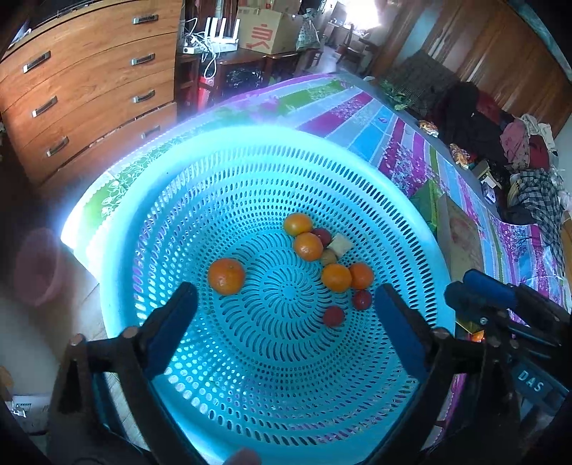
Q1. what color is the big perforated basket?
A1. Light blue

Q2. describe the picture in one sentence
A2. A black gripper is held over a large perforated basket with several small round fruit-like items in it, sitting on a colorful patterned cloth in a cluttered room.

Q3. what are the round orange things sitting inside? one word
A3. Basket

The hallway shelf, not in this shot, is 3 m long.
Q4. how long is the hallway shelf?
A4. 3 m

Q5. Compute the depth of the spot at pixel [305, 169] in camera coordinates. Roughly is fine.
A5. ~29 cm

